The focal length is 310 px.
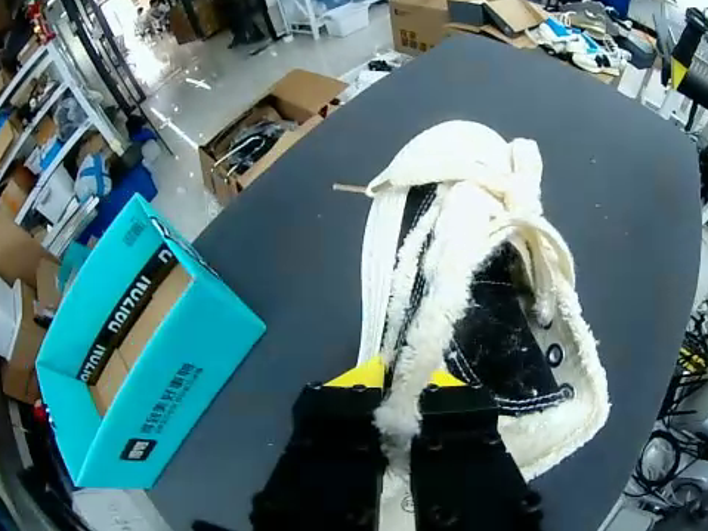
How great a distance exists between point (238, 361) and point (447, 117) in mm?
493

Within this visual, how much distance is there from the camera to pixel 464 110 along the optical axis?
1.565ft

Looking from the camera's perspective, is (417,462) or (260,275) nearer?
(417,462)

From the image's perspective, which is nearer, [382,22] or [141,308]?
[141,308]

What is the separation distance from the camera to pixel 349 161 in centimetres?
47.0

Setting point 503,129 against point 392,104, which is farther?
point 392,104

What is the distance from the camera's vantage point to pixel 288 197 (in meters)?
0.465

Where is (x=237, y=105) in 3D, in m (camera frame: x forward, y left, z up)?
(2.103, 0.958, 1.214)

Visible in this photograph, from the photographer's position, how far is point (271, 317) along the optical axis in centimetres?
38.4

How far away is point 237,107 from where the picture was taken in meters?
2.094

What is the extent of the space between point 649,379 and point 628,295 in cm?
11.6

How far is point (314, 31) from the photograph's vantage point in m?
2.370

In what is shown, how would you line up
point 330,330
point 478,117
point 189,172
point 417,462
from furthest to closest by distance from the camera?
point 189,172 → point 478,117 → point 330,330 → point 417,462

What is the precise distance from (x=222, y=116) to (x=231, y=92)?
0.372 m

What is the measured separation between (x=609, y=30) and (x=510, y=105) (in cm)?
114.8

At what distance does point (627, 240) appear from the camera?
30.6 cm

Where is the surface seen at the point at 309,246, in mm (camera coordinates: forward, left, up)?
(417, 60, 25)

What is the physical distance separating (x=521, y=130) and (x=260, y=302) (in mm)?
481

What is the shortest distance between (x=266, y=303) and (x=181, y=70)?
170.53 inches

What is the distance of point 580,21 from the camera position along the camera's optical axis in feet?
2.605

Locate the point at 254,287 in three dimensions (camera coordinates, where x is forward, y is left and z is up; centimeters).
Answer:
(40.9, 13.5, -3.1)

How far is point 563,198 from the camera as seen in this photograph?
14.08 inches

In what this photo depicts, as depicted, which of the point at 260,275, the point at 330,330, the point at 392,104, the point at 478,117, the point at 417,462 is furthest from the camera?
the point at 392,104
